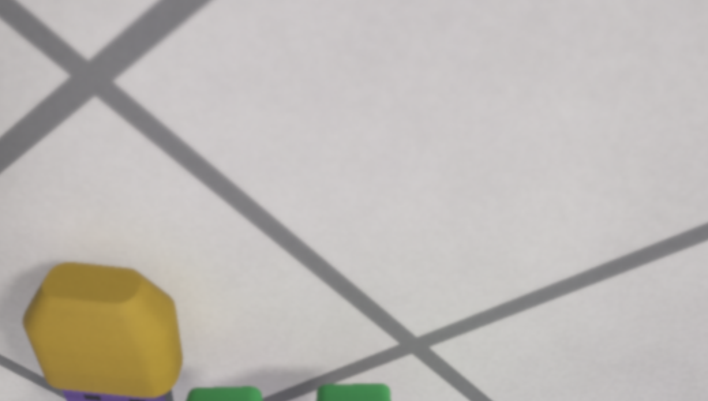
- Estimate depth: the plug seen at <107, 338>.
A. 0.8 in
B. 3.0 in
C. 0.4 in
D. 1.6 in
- B
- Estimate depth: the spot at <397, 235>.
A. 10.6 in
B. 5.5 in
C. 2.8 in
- C
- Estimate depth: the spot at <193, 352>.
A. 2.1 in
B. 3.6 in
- B
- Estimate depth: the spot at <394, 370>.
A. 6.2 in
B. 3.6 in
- B
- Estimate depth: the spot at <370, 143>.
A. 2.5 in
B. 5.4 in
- A
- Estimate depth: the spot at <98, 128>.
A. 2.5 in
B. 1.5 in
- A
